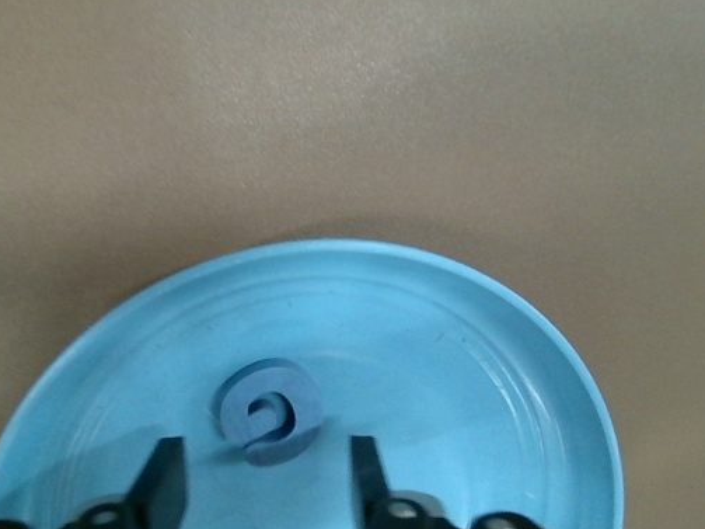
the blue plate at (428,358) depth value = 0.175 metres
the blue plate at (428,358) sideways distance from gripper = Right 0.052 metres
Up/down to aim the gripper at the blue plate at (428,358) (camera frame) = Up
